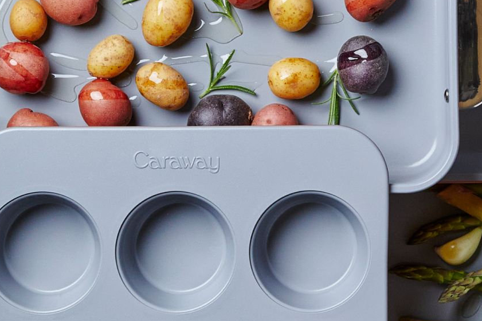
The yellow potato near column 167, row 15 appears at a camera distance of 15.1in.
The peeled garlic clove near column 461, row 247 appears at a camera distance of 18.0in.
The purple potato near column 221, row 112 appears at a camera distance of 15.0in.
